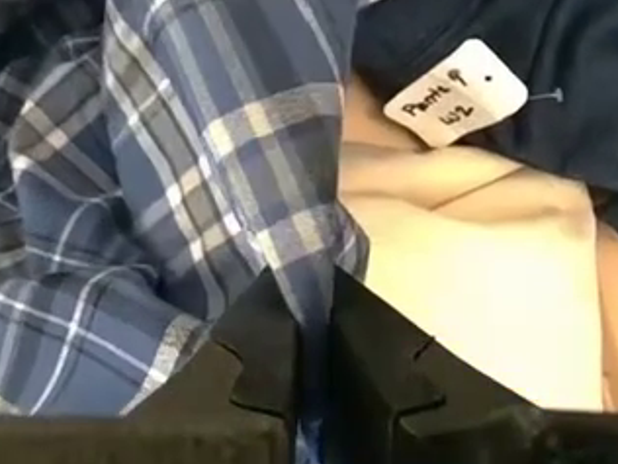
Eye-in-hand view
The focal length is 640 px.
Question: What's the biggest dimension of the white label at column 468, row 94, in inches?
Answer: about 1.8 in

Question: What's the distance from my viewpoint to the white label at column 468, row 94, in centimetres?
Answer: about 24.8 cm

